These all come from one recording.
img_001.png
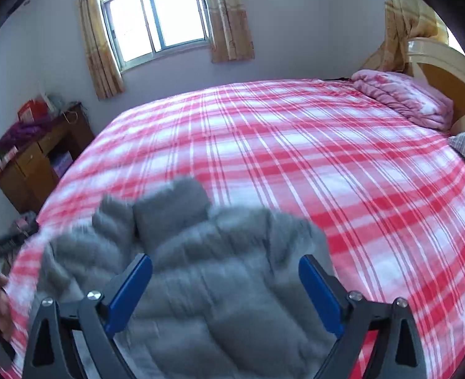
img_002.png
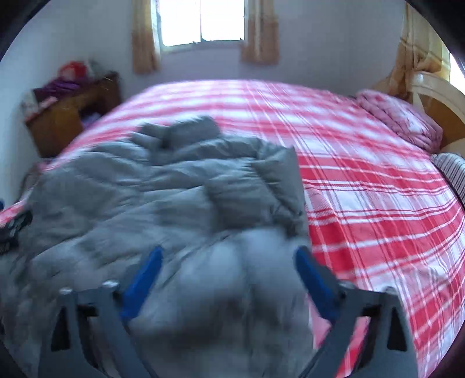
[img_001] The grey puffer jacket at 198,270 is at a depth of 184 millimetres.
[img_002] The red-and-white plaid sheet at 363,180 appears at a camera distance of 266 millimetres.
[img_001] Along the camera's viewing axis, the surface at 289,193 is 285 millimetres out.
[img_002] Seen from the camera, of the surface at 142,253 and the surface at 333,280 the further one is the surface at 142,253.
